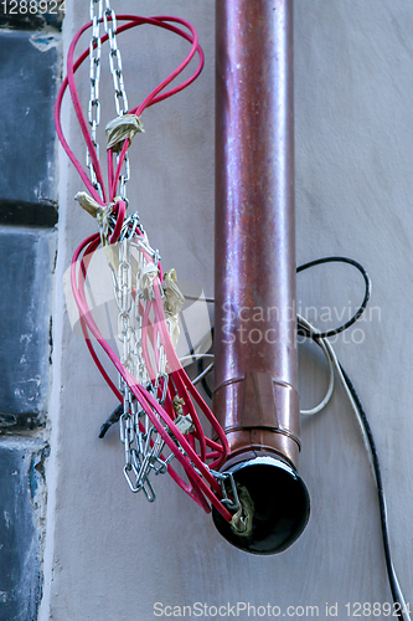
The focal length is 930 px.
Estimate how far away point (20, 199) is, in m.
1.19
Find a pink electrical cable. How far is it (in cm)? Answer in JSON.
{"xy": [151, 328], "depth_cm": 93.1}
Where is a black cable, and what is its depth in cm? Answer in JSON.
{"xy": [362, 304], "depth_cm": 111.5}
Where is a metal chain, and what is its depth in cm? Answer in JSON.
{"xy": [124, 280], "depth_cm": 90.3}
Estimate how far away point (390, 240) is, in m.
1.20
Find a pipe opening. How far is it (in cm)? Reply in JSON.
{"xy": [268, 506], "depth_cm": 96.5}
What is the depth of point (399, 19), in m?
1.30
